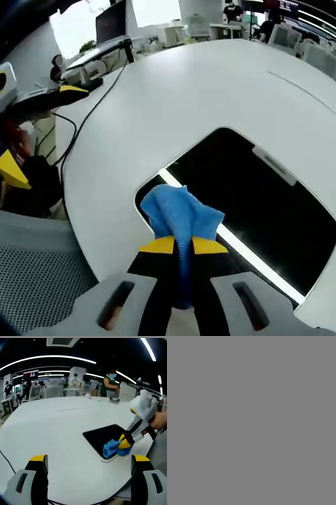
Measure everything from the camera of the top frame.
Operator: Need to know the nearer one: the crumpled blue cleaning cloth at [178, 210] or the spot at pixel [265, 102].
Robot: crumpled blue cleaning cloth at [178, 210]
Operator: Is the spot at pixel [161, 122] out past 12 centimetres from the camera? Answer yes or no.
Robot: Yes.
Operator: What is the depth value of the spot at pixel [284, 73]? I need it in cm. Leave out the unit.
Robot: 29
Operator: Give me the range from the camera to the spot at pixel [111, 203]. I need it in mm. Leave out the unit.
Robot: 167
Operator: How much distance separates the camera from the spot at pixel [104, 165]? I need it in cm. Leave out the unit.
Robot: 20
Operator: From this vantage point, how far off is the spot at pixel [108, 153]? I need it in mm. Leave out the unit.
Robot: 213
